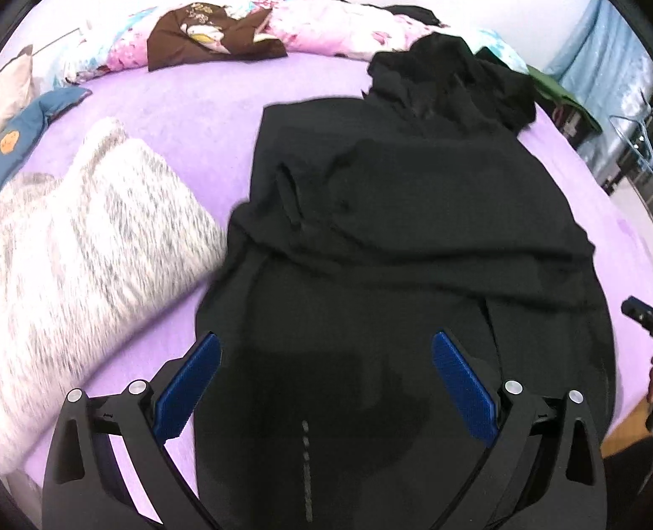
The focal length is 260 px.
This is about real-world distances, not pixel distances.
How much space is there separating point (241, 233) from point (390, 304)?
135 mm

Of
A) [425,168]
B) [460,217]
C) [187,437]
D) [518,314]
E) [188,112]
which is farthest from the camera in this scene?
[188,112]

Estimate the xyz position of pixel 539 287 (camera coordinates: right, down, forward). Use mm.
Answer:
(243, 25, 221)

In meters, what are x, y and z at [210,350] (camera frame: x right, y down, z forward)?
(-0.049, 0.036, 0.097)

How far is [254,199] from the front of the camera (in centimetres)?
21.9

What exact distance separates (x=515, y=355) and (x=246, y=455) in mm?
243

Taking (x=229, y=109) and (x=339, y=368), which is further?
(x=229, y=109)

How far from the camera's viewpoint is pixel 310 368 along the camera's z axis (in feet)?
0.587

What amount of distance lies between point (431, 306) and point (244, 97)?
462 mm

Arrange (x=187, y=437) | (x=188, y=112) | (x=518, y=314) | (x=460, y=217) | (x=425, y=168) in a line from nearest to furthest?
(x=187, y=437), (x=518, y=314), (x=460, y=217), (x=425, y=168), (x=188, y=112)

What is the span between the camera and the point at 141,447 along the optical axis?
39 mm

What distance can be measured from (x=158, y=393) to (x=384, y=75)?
0.477 metres

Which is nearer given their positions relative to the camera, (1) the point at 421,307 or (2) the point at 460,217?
(1) the point at 421,307

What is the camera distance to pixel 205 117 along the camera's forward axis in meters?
0.349

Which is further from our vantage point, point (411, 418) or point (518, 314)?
point (518, 314)

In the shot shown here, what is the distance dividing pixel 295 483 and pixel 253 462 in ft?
0.116

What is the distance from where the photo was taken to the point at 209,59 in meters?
0.489

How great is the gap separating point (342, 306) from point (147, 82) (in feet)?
2.445

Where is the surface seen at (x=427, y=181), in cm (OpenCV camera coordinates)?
(12.0, -9.8, 28.0)

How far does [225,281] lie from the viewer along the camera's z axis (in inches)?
7.38

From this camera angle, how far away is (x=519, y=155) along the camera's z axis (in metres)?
0.354

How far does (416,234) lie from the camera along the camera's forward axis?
0.758 ft

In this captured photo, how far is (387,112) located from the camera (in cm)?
34.4
